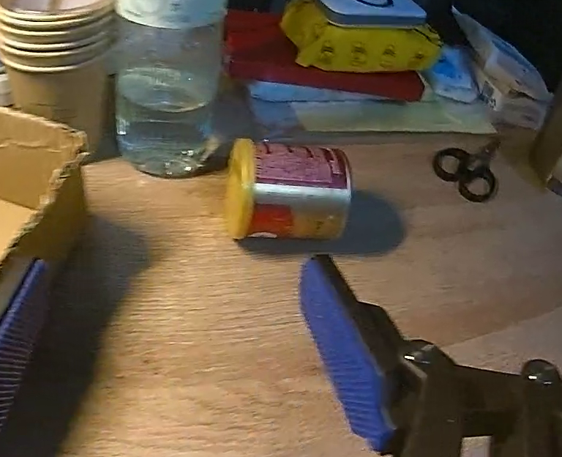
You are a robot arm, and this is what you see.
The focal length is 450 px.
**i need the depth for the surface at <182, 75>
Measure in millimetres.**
235 millimetres

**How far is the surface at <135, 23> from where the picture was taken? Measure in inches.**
8.2 inches

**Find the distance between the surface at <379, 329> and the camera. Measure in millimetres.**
87 millimetres

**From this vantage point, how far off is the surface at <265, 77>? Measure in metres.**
0.353 metres

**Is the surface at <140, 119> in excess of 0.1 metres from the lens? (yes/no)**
Yes

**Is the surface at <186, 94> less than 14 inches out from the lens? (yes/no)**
Yes

